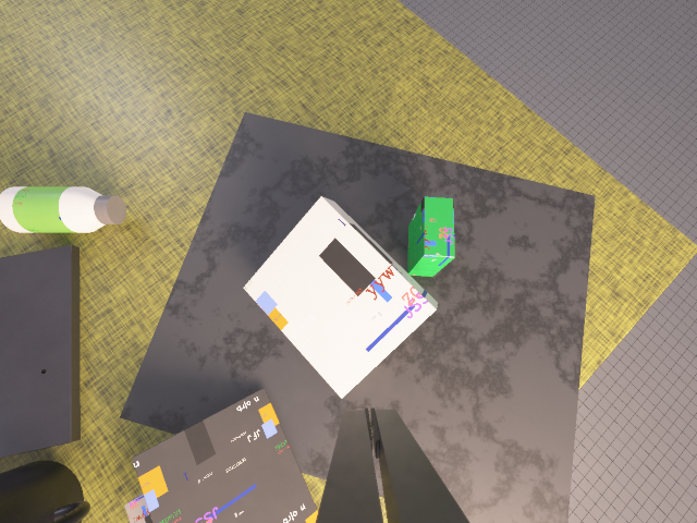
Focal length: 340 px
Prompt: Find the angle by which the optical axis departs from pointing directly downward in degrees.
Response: 15°.

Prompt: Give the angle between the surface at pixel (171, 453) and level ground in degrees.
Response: 27°.

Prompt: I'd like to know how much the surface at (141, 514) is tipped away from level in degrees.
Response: 0°.

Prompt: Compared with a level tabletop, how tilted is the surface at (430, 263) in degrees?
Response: 90°.

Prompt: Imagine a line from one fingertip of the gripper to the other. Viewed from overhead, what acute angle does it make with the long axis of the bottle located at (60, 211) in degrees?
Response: 0°.

